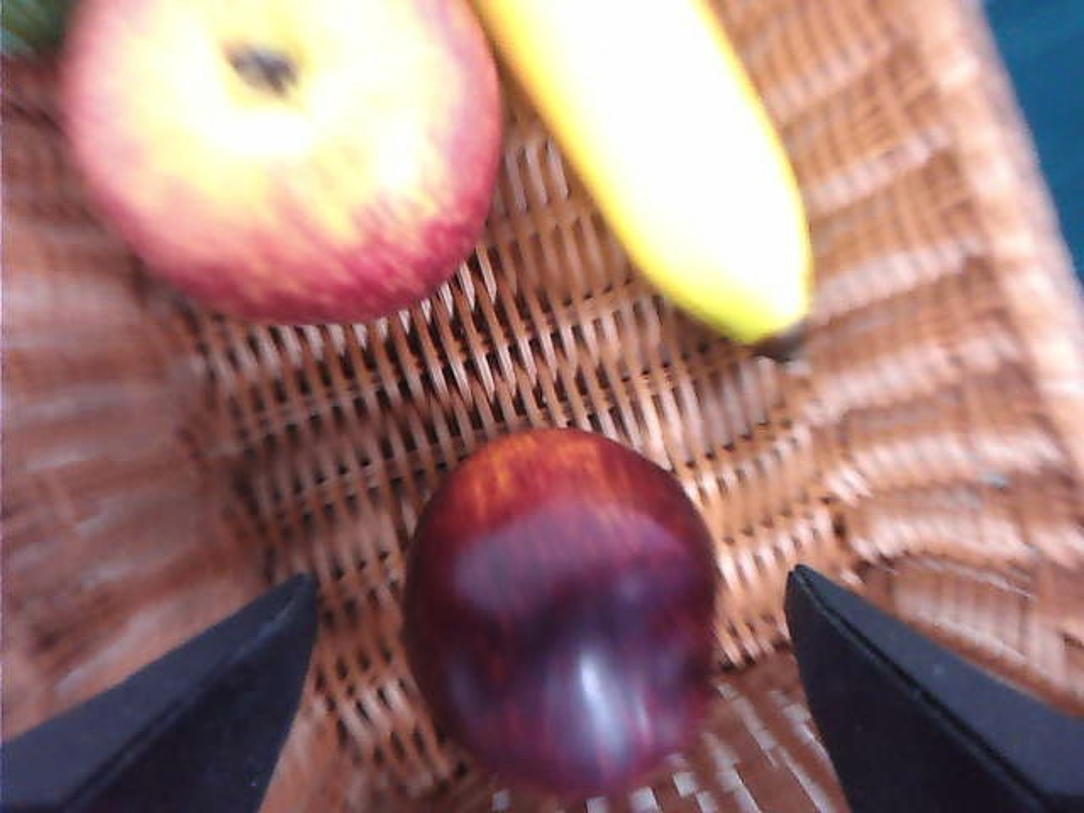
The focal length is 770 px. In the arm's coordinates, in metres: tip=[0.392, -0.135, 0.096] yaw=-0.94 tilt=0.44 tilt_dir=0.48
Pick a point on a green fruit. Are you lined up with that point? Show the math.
Green fruit: at (36, 38)
Where the gripper would land: (561, 592)
Error right in the image ≈ -0.097 m
Error up in the image ≈ 0.102 m
Image right, in the arm's axes = (cos(yaw), sin(yaw)) = (cos(-0.94), sin(-0.94)) = (0.590, -0.808)
Image up, in the arm's axes = (-sin(yaw), cos(yaw)) = (0.808, 0.590)
Move = error right * image right + error up * image up = -0.097 * (0.590, -0.808) + 0.102 * (0.808, 0.590) = (0.025, 0.139) m
Goal = tip + move = (0.392, -0.135) + (0.025, 0.139) = (0.417, 0.004) m
Length of the move = sqrt(0.025^2 + 0.139^2) = 0.141 m
Lined up (within 0.02 m)? 0.141 >= 0.02, so no
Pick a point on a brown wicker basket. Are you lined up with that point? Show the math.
Brown wicker basket: at (197, 456)
Where the gripper would land: (561, 592)
Error right in the image ≈ -0.074 m
Error up in the image ≈ 0.023 m
Image right, in the arm's axes = (cos(yaw), sin(yaw)) = (cos(-0.94), sin(-0.94)) = (0.590, -0.808)
Image up, in the arm's axes = (-sin(yaw), cos(yaw)) = (0.808, 0.590)
Move = error right * image right + error up * image up = -0.074 * (0.590, -0.808) + 0.023 * (0.808, 0.590) = (-0.025, 0.073) m
Goal = tip + move = (0.392, -0.135) + (-0.025, 0.073) = (0.367, -0.062) m
Length of the move = sqrt((-0.025)^2 + 0.073^2) = 0.077 m
Lined up (within 0.02 m)? 0.077 >= 0.02, so no
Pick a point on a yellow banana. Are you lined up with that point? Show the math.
Yellow banana: at (641, 88)
Where the gripper would land: (561, 592)
Error right in the image ≈ 0.017 m
Error up in the image ≈ 0.090 m
Image right, in the arm's axes = (cos(yaw), sin(yaw)) = (cos(-0.94), sin(-0.94)) = (0.590, -0.808)
Image up, in the arm's axes = (-sin(yaw), cos(yaw)) = (0.808, 0.590)
Move = error right * image right + error up * image up = 0.017 * (0.590, -0.808) + 0.090 * (0.808, 0.590) = (0.083, 0.039) m
Goal = tip + move = (0.392, -0.135) + (0.083, 0.039) = (0.475, -0.096) m
Length of the move = sqrt(0.083^2 + 0.039^2) = 0.092 m
Lined up (within 0.02 m)? 0.092 >= 0.02, so no
